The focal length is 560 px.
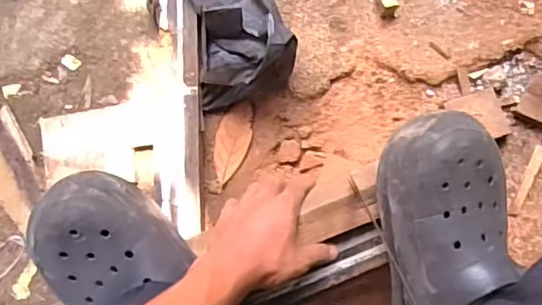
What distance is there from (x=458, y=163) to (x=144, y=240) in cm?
26.9

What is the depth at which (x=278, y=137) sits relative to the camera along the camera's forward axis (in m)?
0.713

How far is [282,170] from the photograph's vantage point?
70.8 cm

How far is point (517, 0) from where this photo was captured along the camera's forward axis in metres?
0.673

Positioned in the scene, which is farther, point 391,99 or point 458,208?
point 391,99

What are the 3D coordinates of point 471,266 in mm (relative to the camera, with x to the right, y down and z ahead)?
(168, 95, 467)

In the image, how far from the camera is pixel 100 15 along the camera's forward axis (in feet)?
2.450

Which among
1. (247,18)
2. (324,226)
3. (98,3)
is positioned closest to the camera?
(324,226)

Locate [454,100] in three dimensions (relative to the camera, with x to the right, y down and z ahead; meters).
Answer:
(0.224, -0.063, 0.680)

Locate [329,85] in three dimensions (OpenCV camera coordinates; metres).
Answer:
(0.073, -0.085, 0.704)

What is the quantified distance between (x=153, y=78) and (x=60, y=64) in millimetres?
135

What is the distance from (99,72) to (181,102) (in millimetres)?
138

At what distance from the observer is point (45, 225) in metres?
0.461

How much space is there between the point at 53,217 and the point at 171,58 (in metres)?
0.284

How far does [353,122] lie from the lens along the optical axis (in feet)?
2.324

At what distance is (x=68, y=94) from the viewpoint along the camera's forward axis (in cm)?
74.5

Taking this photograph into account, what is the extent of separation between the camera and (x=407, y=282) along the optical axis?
50.3cm

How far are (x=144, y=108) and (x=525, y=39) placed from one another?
47.5 cm

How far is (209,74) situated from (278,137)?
122 mm

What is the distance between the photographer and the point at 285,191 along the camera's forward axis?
0.544 metres

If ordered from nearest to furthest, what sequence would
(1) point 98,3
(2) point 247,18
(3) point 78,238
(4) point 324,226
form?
(3) point 78,238, (4) point 324,226, (2) point 247,18, (1) point 98,3

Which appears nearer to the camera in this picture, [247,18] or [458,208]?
[458,208]

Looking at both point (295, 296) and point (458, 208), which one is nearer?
point (458, 208)
